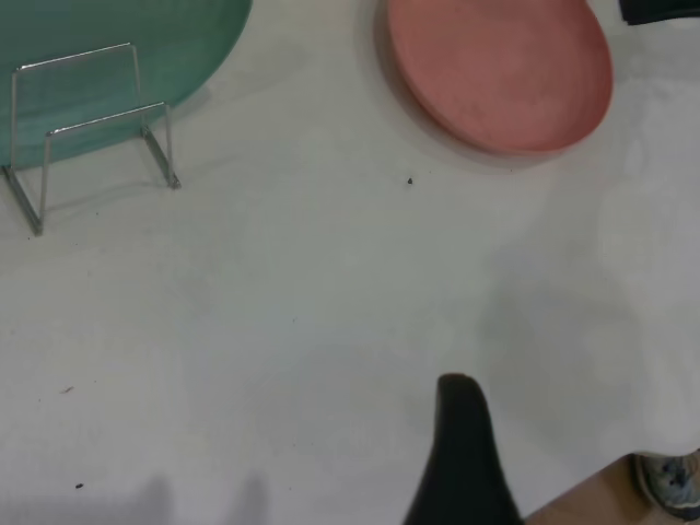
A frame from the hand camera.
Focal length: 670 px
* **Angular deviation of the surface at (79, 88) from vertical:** 25°
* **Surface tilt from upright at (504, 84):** 89°
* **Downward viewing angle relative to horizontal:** 63°
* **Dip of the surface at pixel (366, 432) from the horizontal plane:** 0°
